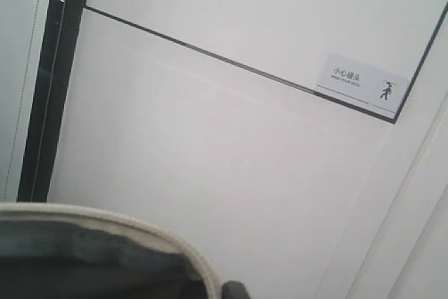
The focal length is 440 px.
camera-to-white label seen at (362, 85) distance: 724 mm.
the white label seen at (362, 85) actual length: 134 mm.
